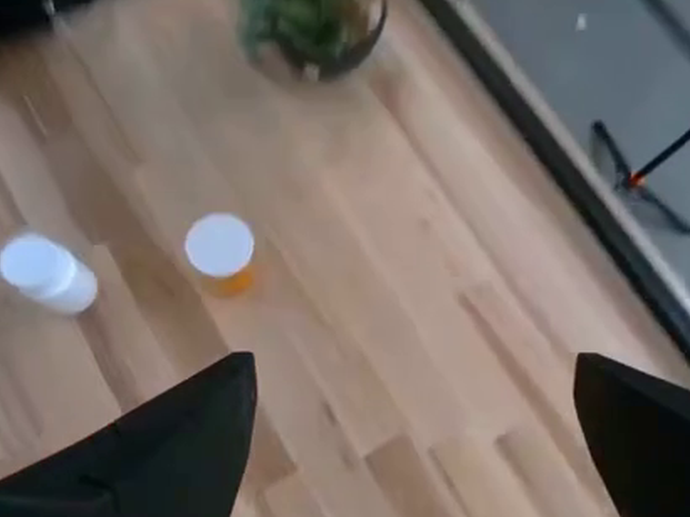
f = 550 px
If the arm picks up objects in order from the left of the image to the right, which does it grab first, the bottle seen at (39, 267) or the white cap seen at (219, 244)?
The bottle

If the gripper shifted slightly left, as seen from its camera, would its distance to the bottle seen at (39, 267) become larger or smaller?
Smaller

